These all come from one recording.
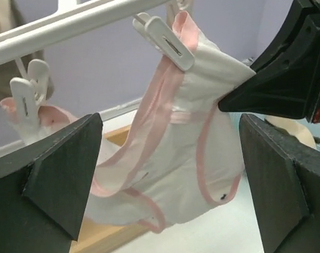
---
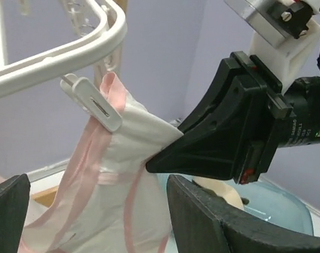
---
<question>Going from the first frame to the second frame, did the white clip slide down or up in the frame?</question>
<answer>Down</answer>
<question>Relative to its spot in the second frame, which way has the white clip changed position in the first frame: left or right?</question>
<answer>Right</answer>
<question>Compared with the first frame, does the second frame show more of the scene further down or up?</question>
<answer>Up</answer>
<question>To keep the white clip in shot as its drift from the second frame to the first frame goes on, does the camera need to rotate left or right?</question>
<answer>Right</answer>
